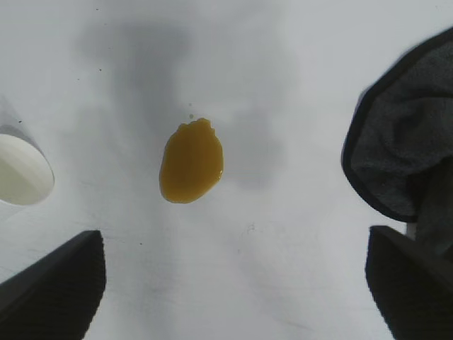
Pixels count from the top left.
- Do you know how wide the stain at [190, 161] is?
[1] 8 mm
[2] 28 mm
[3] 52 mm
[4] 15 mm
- 3
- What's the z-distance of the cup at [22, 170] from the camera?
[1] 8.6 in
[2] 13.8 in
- 2
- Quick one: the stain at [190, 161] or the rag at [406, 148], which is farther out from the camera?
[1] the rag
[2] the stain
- 2
